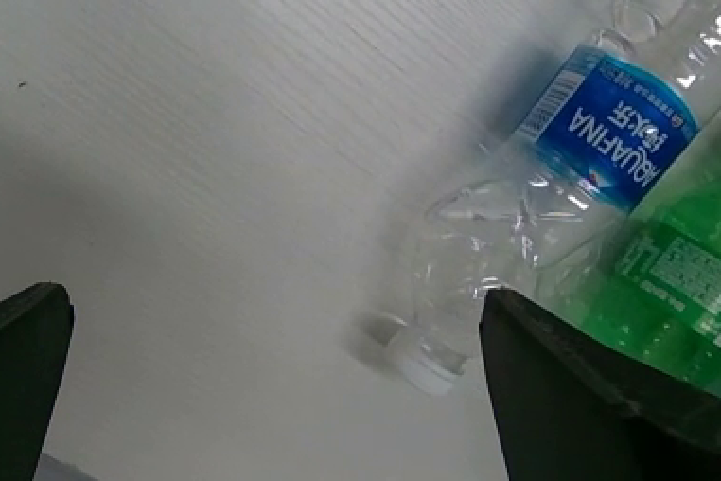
**Question:** Before I do anything, I need to know how wide the blue label near [612, 122] is.
A. 115 mm
B. 53 mm
C. 78 mm
D. 170 mm
**Answer:** B

**Question:** How far is it from the green bottle near [704, 269] over to the blue label near [612, 122]?
A. 80 mm
B. 37 mm
C. 172 mm
D. 17 mm
**Answer:** A

